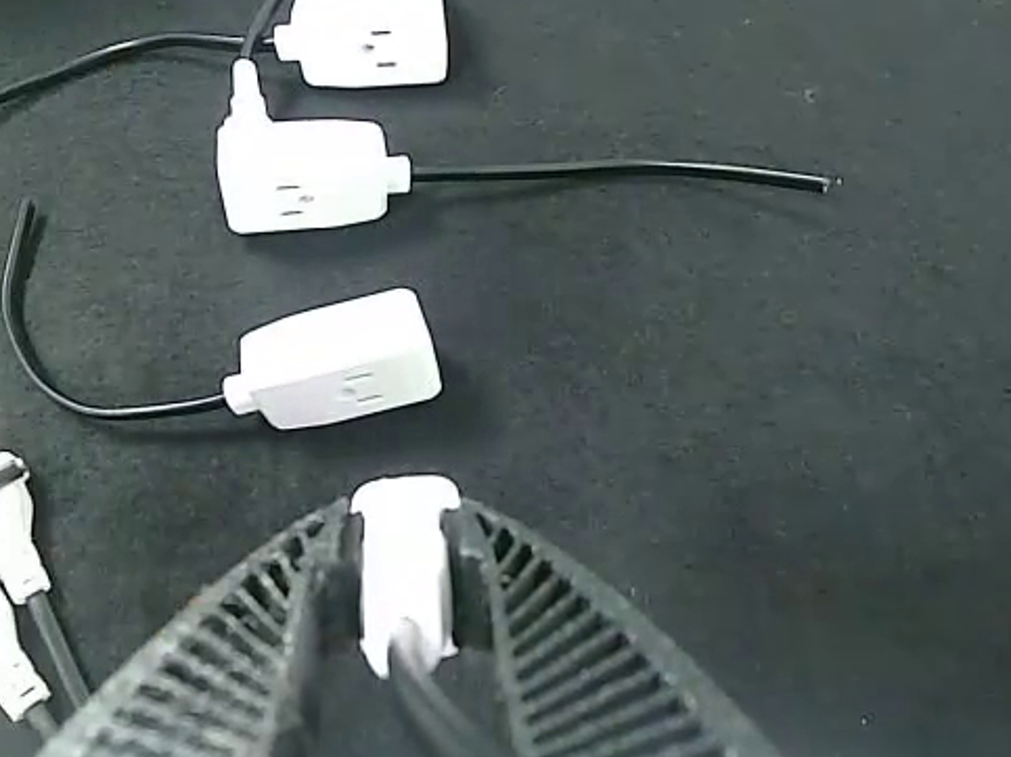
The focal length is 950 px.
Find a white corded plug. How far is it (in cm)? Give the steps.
Pixel: (402, 586)
Edges: (360, 579), (449, 573)
Span in the image = √((449 - 360)² + (579 - 573)²) = 89 px
Actual span ≈ 1.2 cm
Depth = focal length · actual span / span in the image = 950 · 1.2 / 89 = 12.8 cm
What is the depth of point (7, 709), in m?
0.23
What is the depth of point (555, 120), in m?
0.30
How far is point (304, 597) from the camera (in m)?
0.11
